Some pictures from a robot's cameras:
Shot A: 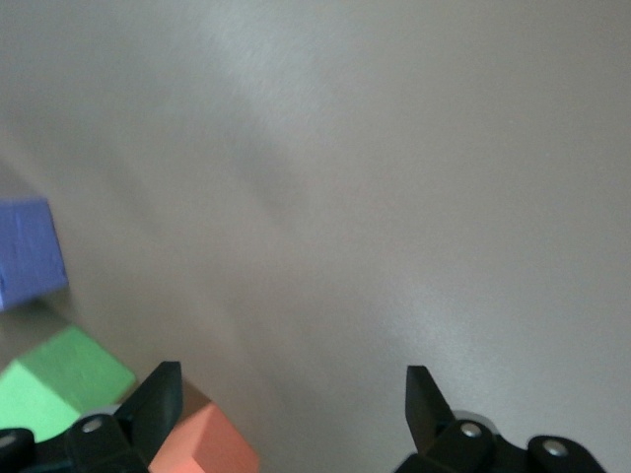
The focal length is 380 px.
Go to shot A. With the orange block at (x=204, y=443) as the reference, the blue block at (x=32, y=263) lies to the left in the picture.
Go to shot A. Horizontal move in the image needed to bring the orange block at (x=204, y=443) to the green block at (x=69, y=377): left.
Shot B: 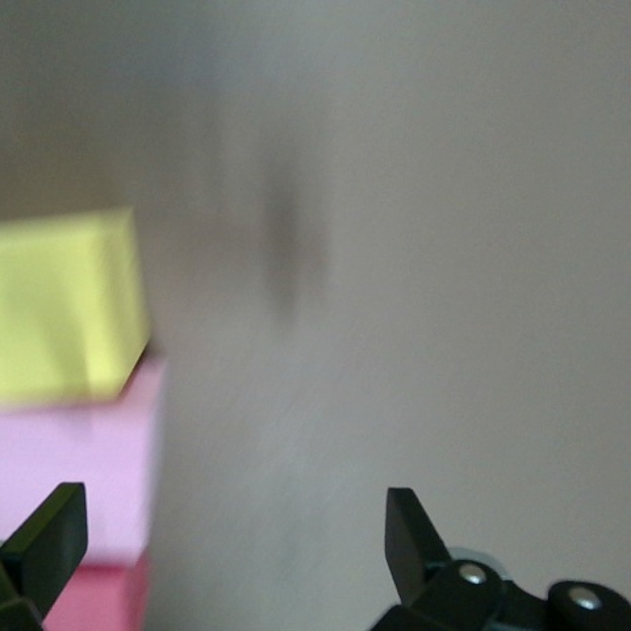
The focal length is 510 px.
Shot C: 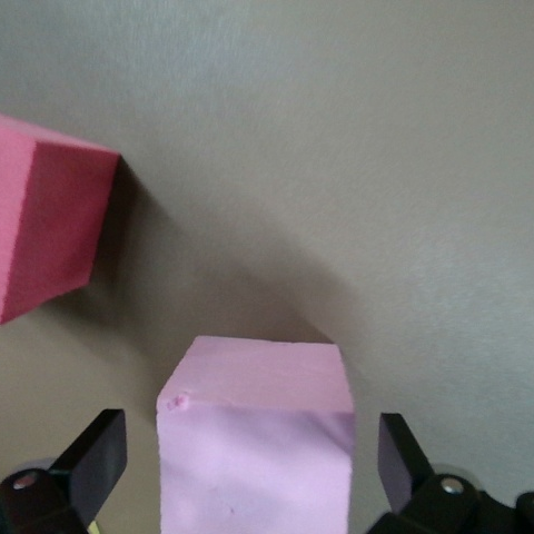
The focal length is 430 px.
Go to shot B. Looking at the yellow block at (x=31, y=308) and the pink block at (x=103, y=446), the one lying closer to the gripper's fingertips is the pink block.
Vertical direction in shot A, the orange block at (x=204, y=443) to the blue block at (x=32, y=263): up.
